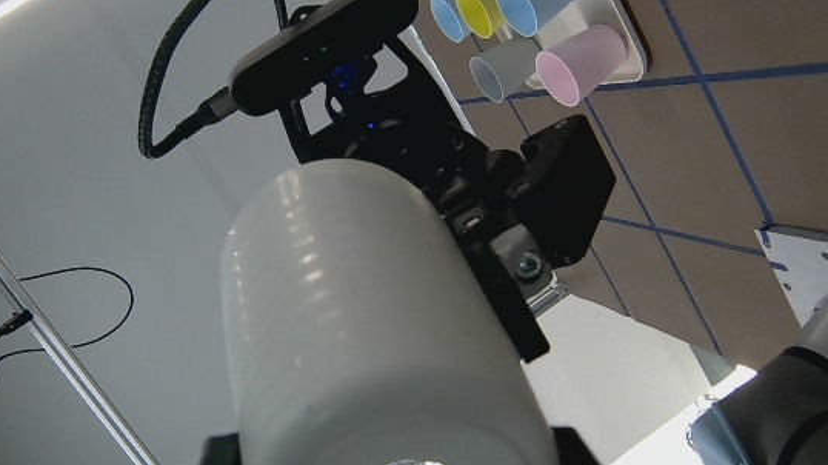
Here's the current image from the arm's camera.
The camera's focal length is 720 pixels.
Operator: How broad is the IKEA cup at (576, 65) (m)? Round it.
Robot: Around 0.07 metres, I'd say.
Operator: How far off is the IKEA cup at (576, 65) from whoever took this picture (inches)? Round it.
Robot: Around 32 inches.
